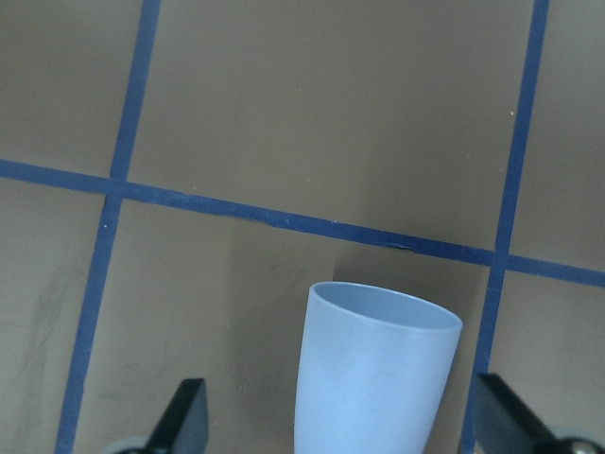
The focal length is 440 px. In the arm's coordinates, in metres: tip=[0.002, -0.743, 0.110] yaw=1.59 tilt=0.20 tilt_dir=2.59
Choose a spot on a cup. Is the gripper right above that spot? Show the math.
Cup: at (379, 349)
Going straight down, the gripper lands at: (320, 357)
Offset right in the image ≈ 0.025 m
Offset up in the image ≈ 0.006 m
Image right, in the arm's axes = (cos(yaw), sin(yaw)) = (cos(1.59), sin(1.59)) = (-0.019, 1.000)
Image up, in the arm's axes = (-sin(yaw), cos(yaw)) = (-1.000, -0.019)
Move = offset right × image right + offset up × image up = 0.025 × (-0.019, 1.000) + 0.006 × (-1.000, -0.019) = (-0.006, 0.025) m
Goal = tip + move = (0.002, -0.743) + (-0.006, 0.025) = (-0.004, -0.718) m
Distance to move = √((-0.006)² + 0.025²) = 0.026 m
Lined up (within 0.02 m)? 0.026 ≥ 0.02, so no
